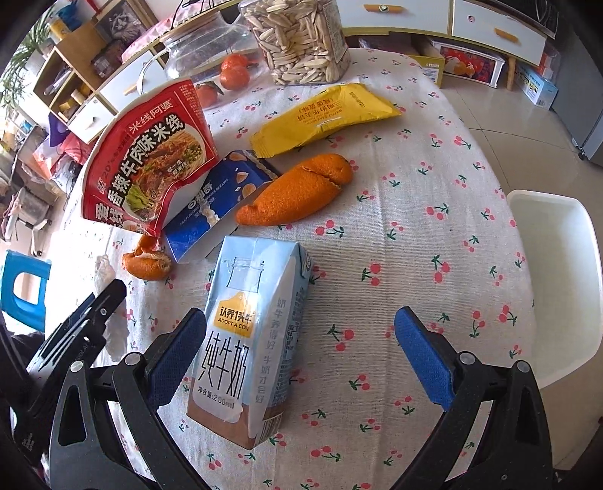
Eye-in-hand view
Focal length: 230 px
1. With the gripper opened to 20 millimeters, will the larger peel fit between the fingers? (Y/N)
N
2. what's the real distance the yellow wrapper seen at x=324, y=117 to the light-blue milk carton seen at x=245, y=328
About 176 millimeters
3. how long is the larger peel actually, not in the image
About 78 millimeters
